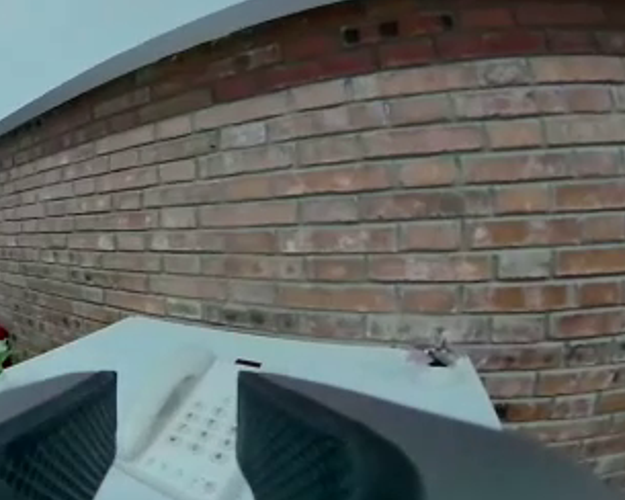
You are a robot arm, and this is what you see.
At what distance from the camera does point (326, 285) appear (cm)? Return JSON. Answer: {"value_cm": 65.0}
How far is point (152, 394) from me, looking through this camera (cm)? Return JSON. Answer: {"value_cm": 31.6}
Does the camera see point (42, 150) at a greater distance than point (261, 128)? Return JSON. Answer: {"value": true}
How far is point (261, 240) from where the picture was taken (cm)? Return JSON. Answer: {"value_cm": 66.1}
